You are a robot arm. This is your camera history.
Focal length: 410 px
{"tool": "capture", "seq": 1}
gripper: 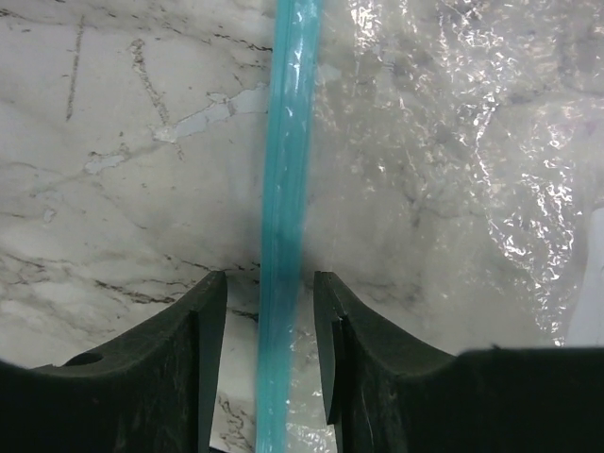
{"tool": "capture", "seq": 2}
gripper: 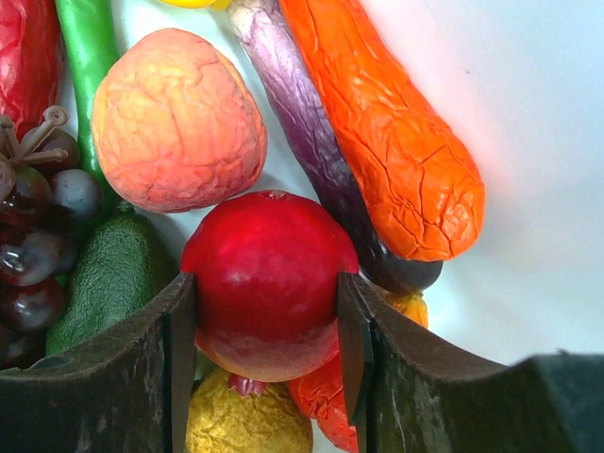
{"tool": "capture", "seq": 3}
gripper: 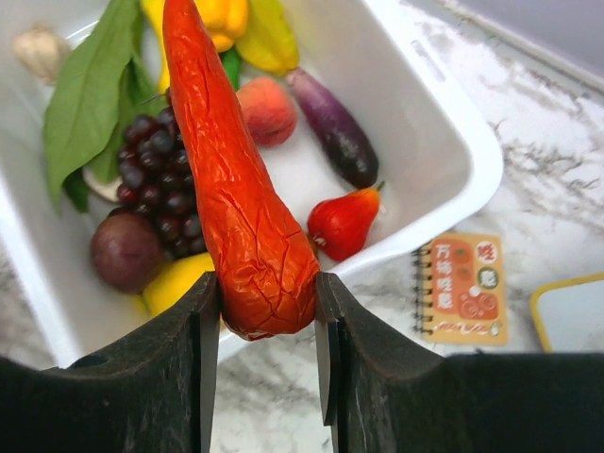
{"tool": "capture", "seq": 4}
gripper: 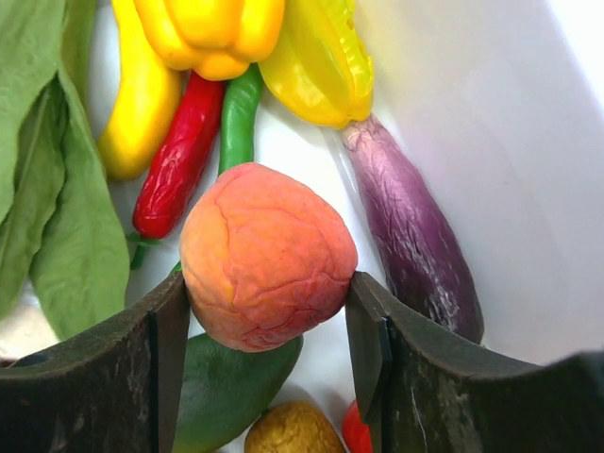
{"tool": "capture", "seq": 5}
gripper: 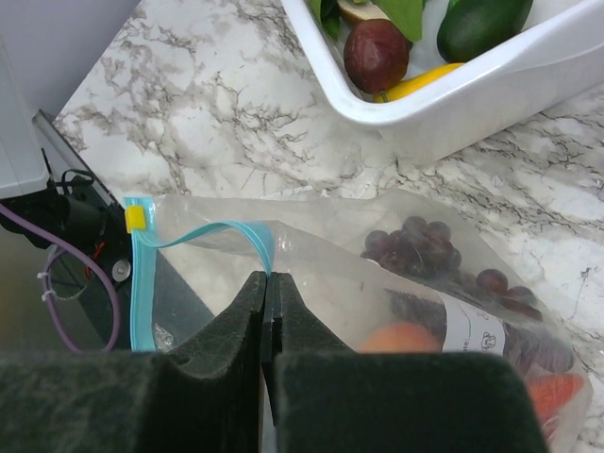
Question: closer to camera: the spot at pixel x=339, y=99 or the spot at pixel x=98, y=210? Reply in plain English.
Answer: the spot at pixel x=339, y=99

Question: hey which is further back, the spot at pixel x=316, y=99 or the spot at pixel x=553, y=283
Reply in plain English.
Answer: the spot at pixel x=316, y=99

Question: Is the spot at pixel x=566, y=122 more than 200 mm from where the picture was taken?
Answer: Yes

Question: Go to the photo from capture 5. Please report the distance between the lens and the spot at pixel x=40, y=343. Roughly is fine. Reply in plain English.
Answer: Roughly 536 mm.

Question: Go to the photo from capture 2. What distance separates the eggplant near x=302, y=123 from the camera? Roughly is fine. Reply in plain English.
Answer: Depth: 163 mm.

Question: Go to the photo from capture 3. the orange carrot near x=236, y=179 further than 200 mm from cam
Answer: No

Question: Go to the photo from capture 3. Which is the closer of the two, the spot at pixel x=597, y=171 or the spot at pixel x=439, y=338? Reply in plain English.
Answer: The spot at pixel x=439, y=338 is nearer.

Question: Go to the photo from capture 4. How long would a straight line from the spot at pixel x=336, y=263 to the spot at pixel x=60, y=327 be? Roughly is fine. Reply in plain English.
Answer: Estimated: 157 mm.

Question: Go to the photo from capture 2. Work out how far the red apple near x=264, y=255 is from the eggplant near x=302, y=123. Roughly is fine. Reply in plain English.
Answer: Roughly 62 mm in a straight line.

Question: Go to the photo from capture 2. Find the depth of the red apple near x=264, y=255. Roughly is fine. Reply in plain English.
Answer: Depth: 129 mm.

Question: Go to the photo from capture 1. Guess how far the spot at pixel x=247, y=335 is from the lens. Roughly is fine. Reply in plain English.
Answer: I'd estimate 166 mm.

